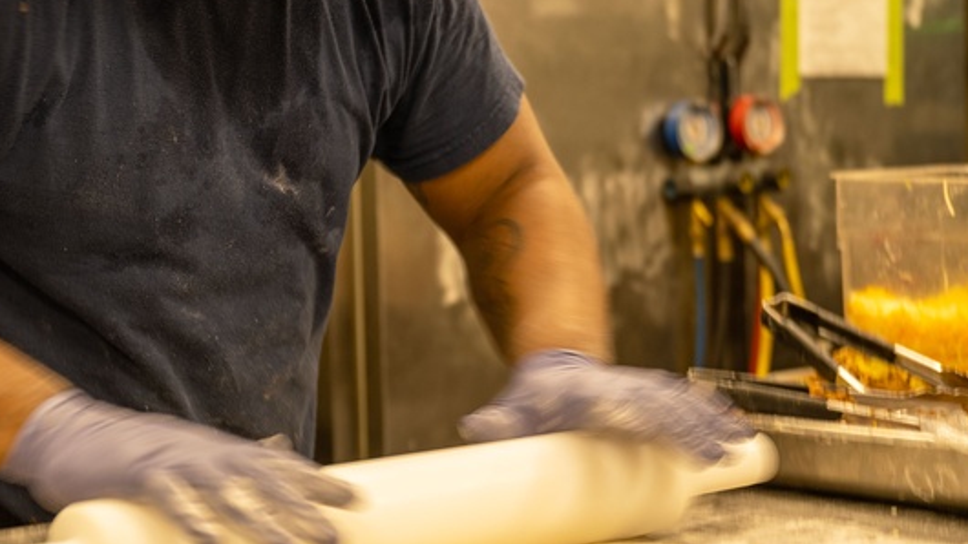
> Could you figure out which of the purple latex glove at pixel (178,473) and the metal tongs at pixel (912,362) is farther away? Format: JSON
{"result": "metal tongs"}
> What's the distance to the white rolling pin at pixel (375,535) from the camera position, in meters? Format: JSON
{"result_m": 1.64}
